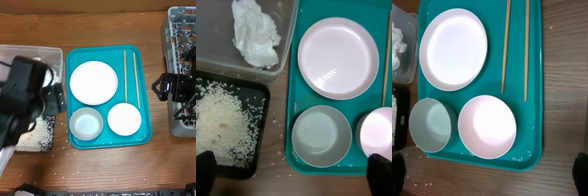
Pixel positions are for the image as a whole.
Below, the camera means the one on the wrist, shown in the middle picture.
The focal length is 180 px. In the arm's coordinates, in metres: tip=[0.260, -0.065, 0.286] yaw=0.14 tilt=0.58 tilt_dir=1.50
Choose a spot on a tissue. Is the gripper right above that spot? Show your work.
Tissue: pixel (255, 32)
Going straight down, the gripper lands at: (273, 128)
Offset right in the picture ≈ -0.039 m
Offset up in the picture ≈ 0.182 m
Picture right, in the arm's axes = (cos(yaw), sin(yaw)) = (cos(0.14), sin(0.14)) = (0.990, 0.140)
Picture up, in the arm's axes = (-sin(yaw), cos(yaw)) = (-0.140, 0.990)
Move = offset right × picture right + offset up × picture up = -0.039 × (0.990, 0.140) + 0.182 × (-0.140, 0.990) = (-0.064, 0.175) m
Target = tip + move = (0.260, -0.065) + (-0.064, 0.175) = (0.196, 0.110) m
Distance to move = √((-0.064)² + 0.175²) = 0.186 m
Lined up (within 0.02 m)? 0.186 ≥ 0.02, so no
